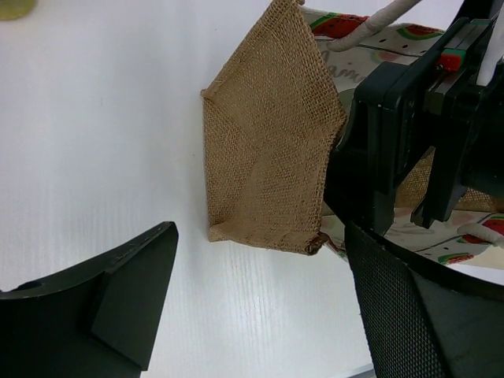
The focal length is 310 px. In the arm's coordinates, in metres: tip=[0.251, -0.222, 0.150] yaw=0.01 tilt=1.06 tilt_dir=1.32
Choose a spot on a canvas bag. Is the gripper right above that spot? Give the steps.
Canvas bag: at (276, 114)
Spot straight below the gripper: (196, 230)
Gap right in the image ~ 0.029 m
Gap up in the image ~ 0.075 m
Image right, in the arm's axes = (cos(yaw), sin(yaw)) = (cos(0.01), sin(0.01)) = (1.000, 0.010)
Image up, in the arm's axes = (-sin(yaw), cos(yaw)) = (-0.010, 1.000)
Move = gap right * image right + gap up * image up = 0.029 * (1.000, 0.010) + 0.075 * (-0.010, 1.000) = (0.028, 0.075) m
New position = tip + move = (0.251, -0.222) + (0.028, 0.075) = (0.279, -0.147) m
Distance to move = sqrt(0.028**2 + 0.075**2) = 0.080 m
Lined up (within 0.02 m)? 0.080 >= 0.02, so no
